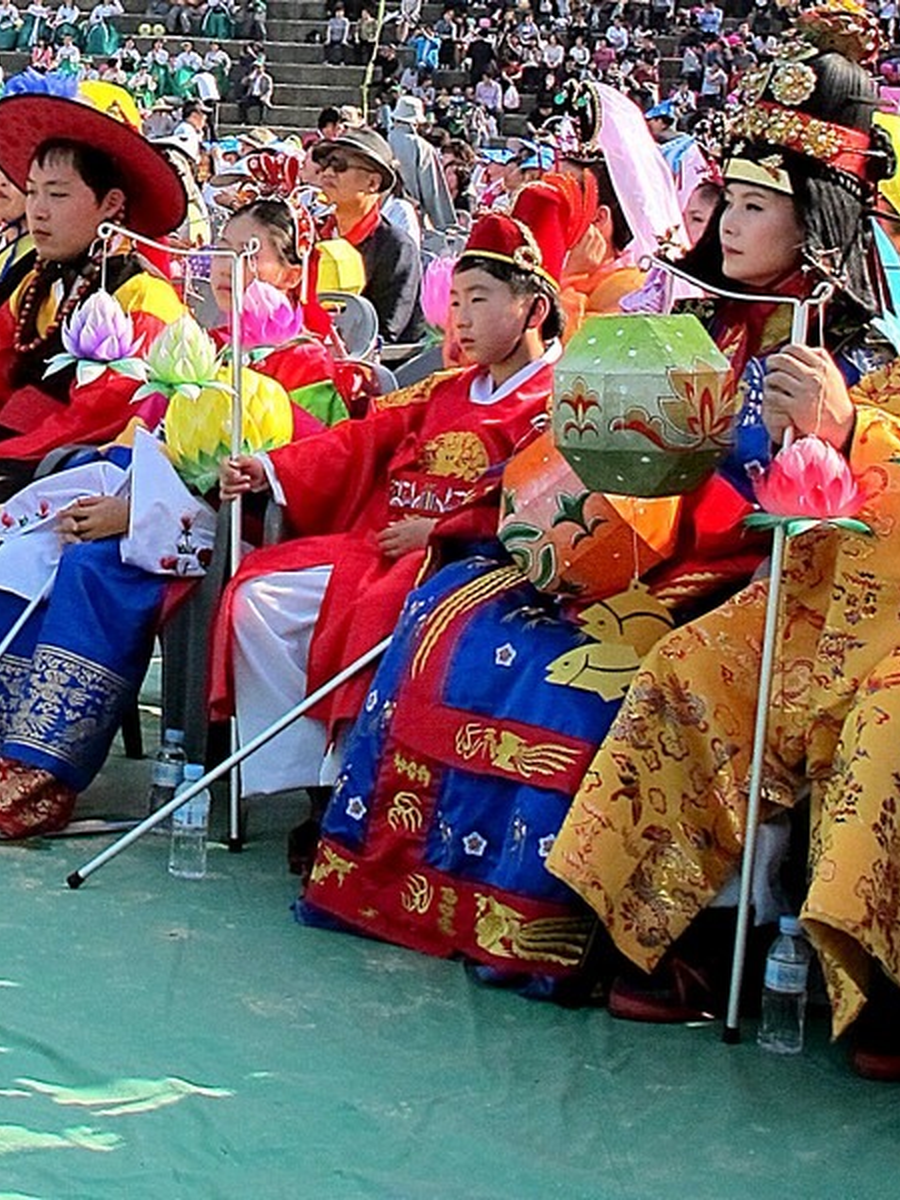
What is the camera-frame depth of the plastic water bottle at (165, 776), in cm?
464.5
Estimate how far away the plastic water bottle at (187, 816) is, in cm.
439.1
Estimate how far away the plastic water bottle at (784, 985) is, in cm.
351.4
